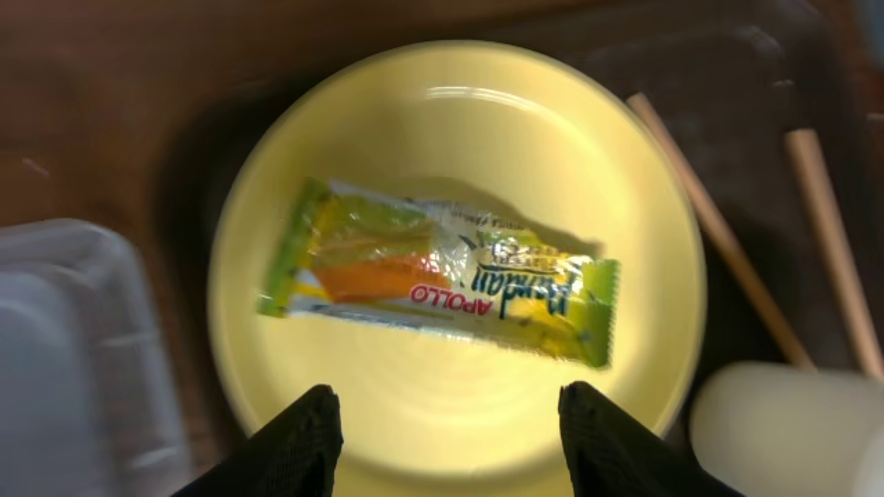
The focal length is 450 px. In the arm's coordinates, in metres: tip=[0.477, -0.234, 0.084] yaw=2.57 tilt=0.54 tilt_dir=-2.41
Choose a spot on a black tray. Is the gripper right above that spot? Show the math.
Black tray: pixel (728, 61)
Going straight down, the gripper lands at: (409, 348)
Offset right in the picture ≈ 0.140 m
Offset up in the picture ≈ 0.124 m
Picture right, in the arm's axes = (cos(yaw), sin(yaw)) = (cos(2.57), sin(2.57)) = (-0.841, 0.541)
Picture up, in the arm's axes = (-sin(yaw), cos(yaw)) = (-0.541, -0.841)
Move = offset right × picture right + offset up × picture up = 0.140 × (-0.841, 0.541) + 0.124 × (-0.541, -0.841) = (-0.185, -0.029) m
New position = tip + move = (0.477, -0.234) + (-0.185, -0.029) = (0.292, -0.263) m
Length of the move = √((-0.185)² + (-0.029)²) = 0.187 m
Lined up (within 0.02 m)? 0.187 ≥ 0.02, so no
